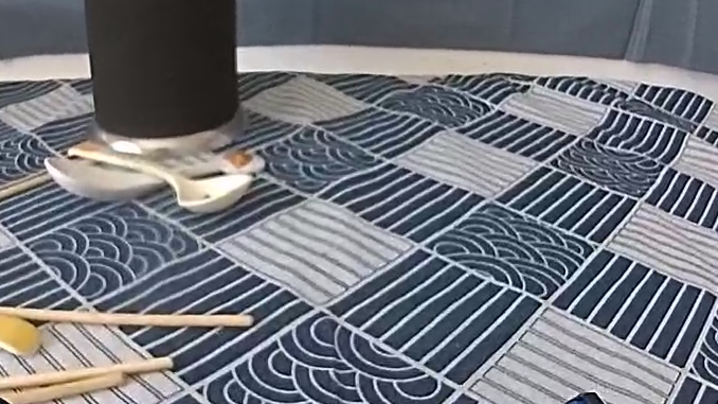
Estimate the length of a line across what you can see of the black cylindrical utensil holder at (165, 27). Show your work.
True span ≈ 9.8 cm
Endpoints: (86, 30), (235, 26)
Span in pixels = √((235 - 86)² + (30 - 26)²) = 149 px
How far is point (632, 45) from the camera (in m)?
0.606
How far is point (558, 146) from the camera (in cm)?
44.8
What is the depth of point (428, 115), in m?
0.488
